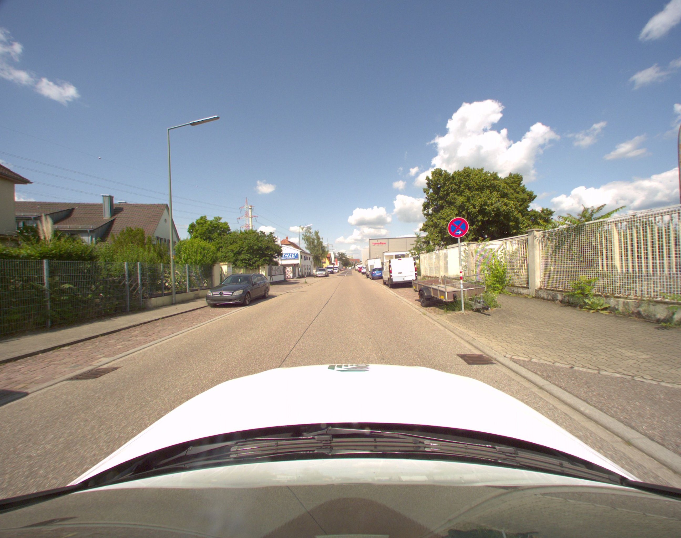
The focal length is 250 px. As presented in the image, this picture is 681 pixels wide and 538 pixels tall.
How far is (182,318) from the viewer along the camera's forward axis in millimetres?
8752

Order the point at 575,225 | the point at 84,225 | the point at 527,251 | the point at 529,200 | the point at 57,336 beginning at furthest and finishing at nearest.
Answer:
the point at 529,200
the point at 84,225
the point at 527,251
the point at 575,225
the point at 57,336

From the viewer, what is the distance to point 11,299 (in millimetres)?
6680

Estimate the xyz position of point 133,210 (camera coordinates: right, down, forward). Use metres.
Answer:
(-23.95, -6.41, 28.81)

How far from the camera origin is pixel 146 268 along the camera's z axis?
36.5ft

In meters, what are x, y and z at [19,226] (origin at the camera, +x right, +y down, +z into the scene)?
(-18.70, -2.34, 14.63)

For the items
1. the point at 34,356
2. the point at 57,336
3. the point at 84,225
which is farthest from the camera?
the point at 84,225

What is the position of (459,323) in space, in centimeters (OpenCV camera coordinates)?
(291, 141, 652)

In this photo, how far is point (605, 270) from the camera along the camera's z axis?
6.57 metres

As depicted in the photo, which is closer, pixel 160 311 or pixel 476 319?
pixel 476 319

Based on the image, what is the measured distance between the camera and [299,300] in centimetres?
1278

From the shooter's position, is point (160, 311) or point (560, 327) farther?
point (160, 311)

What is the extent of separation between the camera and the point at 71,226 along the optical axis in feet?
80.1

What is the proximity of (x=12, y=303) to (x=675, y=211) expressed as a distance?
15856mm

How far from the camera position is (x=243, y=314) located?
9.30 meters

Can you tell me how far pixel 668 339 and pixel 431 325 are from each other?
4002 millimetres

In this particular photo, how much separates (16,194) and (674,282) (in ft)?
91.9

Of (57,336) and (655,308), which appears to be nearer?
(655,308)

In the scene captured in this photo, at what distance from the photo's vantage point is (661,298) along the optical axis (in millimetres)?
5327

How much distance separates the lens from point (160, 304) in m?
11.4

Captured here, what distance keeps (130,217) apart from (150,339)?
29482 mm

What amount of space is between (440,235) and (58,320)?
1072 inches

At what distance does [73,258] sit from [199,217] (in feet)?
74.6
